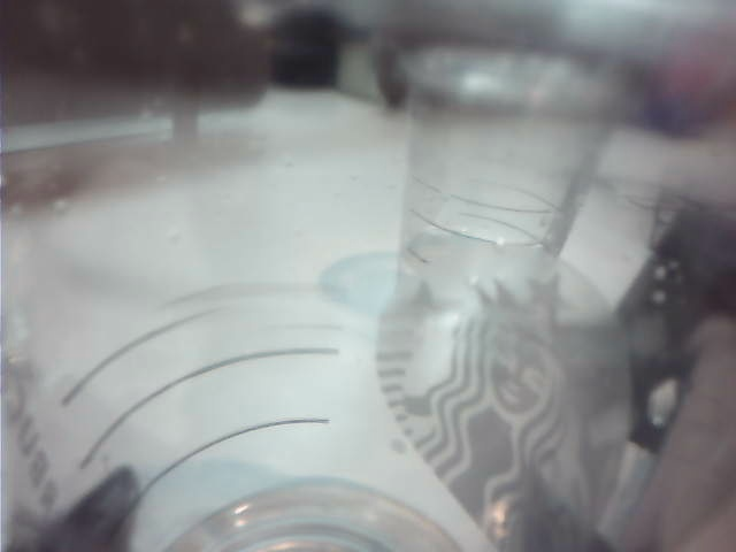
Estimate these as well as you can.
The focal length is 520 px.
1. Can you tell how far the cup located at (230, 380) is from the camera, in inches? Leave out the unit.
8.4
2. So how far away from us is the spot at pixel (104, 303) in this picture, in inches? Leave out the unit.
9.9
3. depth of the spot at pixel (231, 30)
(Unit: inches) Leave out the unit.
19.1
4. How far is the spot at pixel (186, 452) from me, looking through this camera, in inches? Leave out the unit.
7.1
